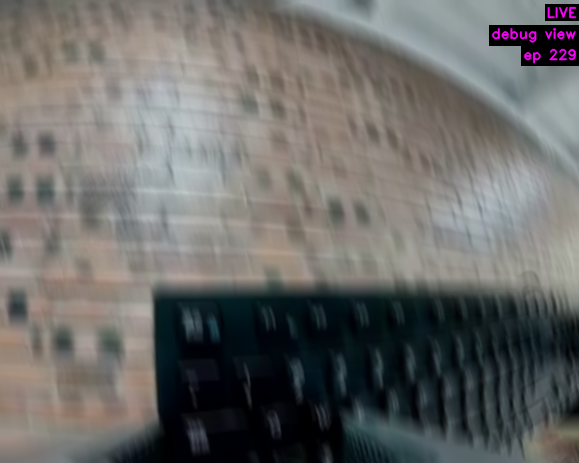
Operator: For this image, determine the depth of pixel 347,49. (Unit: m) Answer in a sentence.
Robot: Pixel 347,49 sits about 1.046 meters away.
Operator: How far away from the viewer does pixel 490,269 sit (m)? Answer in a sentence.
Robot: Pixel 490,269 sits about 0.849 meters away.
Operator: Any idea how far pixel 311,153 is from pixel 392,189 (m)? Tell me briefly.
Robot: 0.259 meters or so.
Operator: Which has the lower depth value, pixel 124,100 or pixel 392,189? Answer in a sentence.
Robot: Pixel 124,100 is the nearer one.
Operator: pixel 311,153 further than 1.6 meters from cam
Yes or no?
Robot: No.
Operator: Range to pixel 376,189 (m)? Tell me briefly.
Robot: 0.760 meters, roughly.
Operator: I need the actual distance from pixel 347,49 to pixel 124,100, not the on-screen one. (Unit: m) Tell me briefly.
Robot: Roughly 0.872 meters in a straight line.
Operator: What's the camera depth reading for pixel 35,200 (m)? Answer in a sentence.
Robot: It's about 0.431 meters away.
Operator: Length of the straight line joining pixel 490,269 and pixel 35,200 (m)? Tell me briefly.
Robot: 1.293 meters or so.
